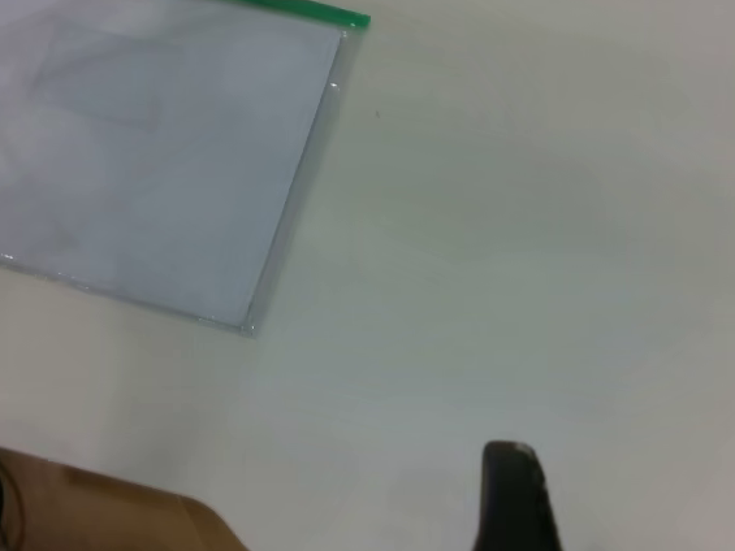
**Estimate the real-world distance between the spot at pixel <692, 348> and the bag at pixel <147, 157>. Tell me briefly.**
About 36.5 cm, straight-line.

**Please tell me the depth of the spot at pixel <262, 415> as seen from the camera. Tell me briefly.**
47.5 cm.

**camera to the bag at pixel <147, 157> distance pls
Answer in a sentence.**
Its depth is about 53.0 cm.

